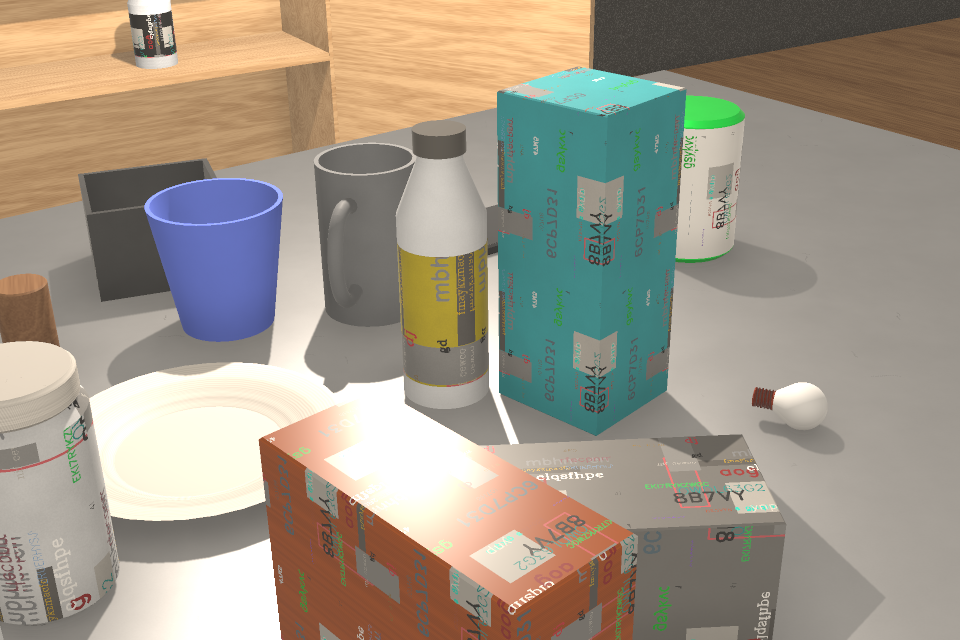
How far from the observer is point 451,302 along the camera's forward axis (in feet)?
2.186

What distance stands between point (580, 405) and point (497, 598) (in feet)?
1.333

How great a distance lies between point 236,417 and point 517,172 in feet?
0.710

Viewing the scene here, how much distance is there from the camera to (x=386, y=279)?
0.783 m

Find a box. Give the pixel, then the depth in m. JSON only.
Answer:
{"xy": [587, 242], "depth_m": 0.621}

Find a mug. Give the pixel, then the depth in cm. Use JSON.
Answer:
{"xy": [361, 230], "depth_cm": 76.5}

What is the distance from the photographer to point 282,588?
13.63 inches

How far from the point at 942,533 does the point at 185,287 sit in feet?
1.549

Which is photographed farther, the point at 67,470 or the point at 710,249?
the point at 710,249

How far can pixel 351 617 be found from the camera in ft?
1.046

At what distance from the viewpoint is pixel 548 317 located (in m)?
0.660

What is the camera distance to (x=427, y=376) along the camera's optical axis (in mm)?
689

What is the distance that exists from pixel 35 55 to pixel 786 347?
3.998 feet

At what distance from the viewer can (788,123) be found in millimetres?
1200

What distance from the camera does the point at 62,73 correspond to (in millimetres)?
1554

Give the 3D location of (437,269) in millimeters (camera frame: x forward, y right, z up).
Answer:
(657, -24, 28)

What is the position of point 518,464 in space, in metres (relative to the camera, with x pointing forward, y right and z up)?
(0.517, 0.017, -0.064)

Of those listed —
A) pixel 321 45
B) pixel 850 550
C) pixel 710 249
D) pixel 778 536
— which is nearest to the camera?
pixel 778 536

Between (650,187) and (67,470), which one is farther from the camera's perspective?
(650,187)
